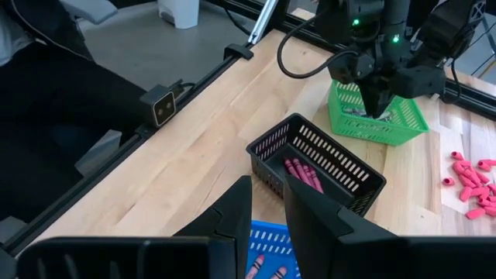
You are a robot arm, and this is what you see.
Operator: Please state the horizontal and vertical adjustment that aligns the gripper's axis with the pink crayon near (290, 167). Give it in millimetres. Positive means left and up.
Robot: -51, -108
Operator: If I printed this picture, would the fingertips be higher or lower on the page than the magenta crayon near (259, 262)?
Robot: higher
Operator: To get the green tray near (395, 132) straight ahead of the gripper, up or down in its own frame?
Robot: down
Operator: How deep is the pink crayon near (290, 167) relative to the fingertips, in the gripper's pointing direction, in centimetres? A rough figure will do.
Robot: 23
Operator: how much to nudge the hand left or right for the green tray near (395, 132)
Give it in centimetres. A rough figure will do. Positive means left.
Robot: -23
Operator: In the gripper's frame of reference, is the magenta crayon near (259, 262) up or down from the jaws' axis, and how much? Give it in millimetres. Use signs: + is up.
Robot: -164
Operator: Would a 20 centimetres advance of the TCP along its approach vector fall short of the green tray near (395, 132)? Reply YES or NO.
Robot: YES
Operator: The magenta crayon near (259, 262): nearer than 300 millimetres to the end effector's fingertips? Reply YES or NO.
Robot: YES
